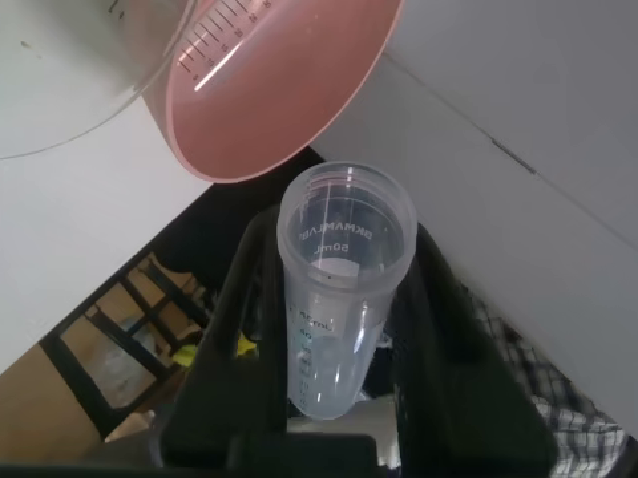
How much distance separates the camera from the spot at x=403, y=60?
Approximately 388 mm.

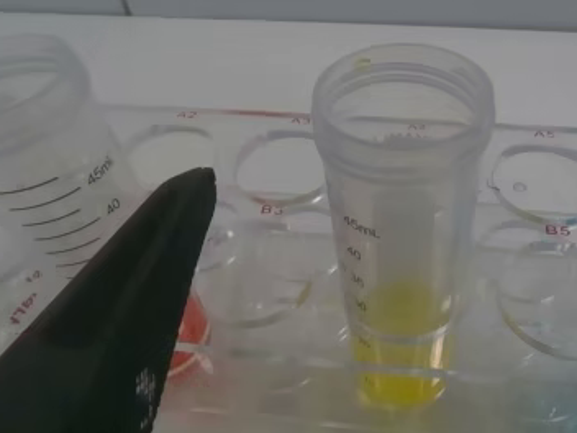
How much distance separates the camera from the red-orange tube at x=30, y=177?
Approximately 104 mm.

